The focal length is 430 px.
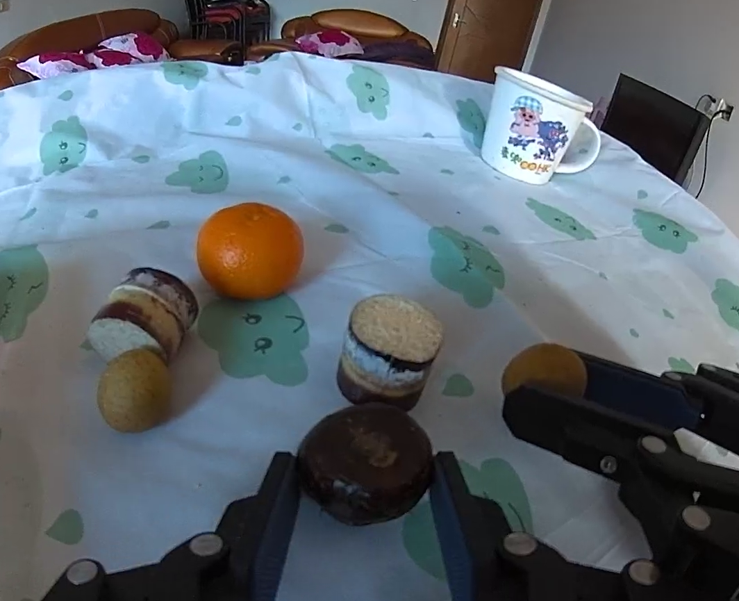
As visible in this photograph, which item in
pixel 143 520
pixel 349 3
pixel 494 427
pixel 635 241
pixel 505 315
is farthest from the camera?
pixel 349 3

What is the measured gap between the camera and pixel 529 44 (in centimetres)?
357.3

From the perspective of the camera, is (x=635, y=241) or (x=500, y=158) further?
(x=500, y=158)

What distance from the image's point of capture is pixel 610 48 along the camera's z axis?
2.304 metres

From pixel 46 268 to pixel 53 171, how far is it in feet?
0.472

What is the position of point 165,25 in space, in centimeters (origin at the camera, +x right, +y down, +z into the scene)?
(-166.7, -239.3, 273.1)

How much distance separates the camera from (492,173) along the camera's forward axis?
0.375 metres

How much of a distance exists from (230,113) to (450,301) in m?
0.258

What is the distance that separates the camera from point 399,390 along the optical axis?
0.140 meters

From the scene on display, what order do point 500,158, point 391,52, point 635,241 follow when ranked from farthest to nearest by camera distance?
point 391,52 → point 500,158 → point 635,241

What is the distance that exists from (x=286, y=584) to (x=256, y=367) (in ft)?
0.265

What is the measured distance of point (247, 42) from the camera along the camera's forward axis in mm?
3297

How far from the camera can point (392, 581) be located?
10.2 cm

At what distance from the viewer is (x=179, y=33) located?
123.52 inches

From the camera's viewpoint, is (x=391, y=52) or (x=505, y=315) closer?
(x=505, y=315)

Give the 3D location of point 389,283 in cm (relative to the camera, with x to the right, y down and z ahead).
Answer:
(1.0, -0.9, 20.7)

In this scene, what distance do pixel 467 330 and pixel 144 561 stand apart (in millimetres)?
159

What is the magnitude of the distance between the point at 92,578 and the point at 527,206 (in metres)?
0.357

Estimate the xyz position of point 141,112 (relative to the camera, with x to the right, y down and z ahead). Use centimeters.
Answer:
(-18.8, -16.5, 29.6)

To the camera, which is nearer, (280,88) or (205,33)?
(280,88)

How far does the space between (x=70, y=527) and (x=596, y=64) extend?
11.689 ft

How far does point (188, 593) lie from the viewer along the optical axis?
2.20 inches

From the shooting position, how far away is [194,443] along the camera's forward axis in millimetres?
124
